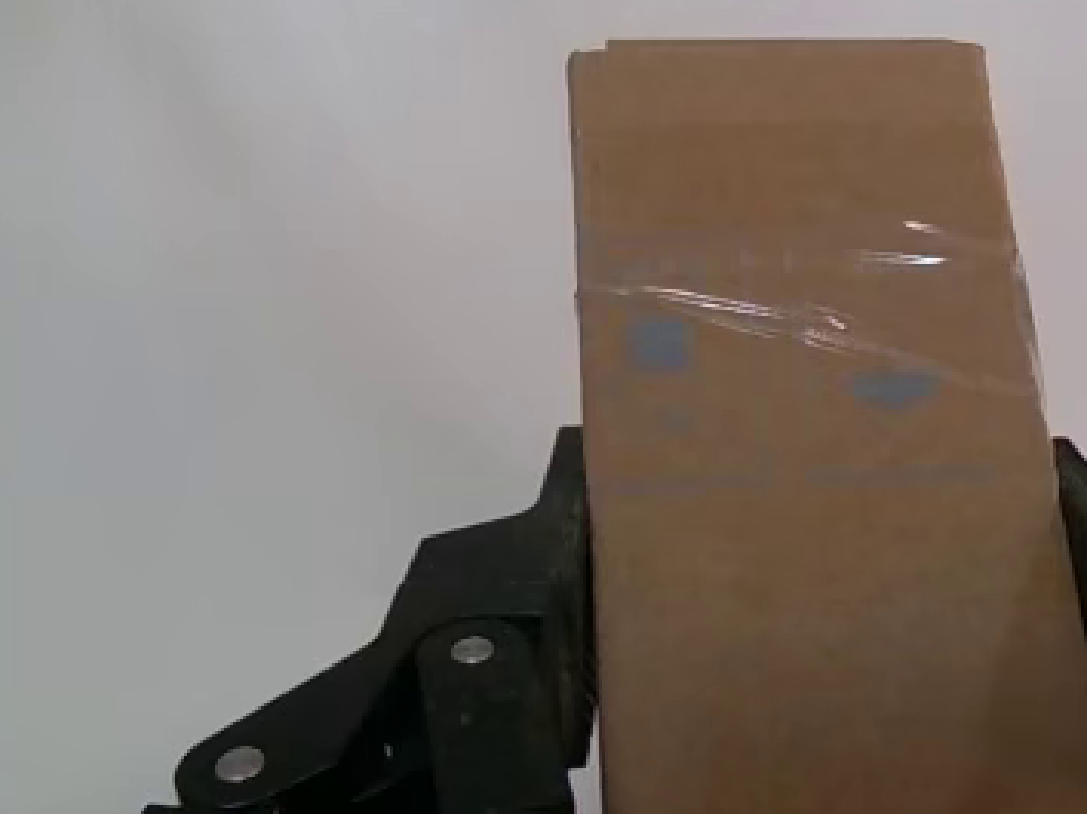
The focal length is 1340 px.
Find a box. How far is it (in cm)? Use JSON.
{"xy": [824, 600], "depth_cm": 13.8}
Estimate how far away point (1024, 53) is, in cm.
43.8
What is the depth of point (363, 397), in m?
0.400
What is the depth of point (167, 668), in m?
0.374
